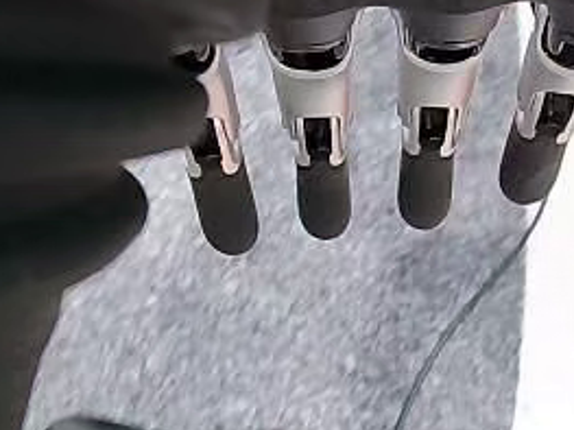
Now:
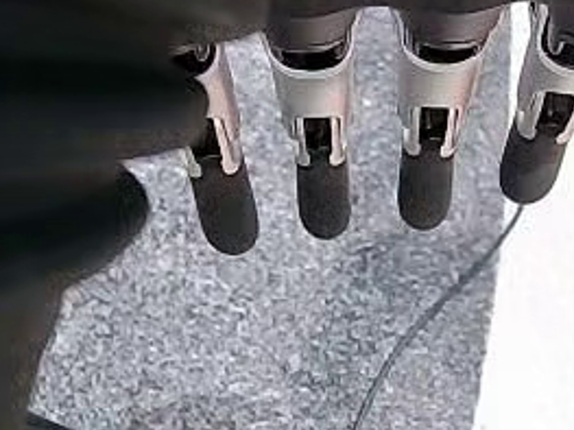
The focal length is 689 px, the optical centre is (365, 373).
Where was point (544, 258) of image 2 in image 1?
[570, 249]
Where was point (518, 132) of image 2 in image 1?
on the gripper
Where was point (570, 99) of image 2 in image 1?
on the gripper
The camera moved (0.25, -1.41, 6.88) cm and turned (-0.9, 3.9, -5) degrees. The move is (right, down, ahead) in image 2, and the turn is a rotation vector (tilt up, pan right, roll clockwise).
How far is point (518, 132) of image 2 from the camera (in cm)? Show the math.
In image 1: it moves with the camera, so can't triangulate
Depth: about 16.9 cm
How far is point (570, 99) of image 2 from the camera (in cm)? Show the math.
In image 1: it moves with the camera, so can't triangulate
Depth: about 14.9 cm
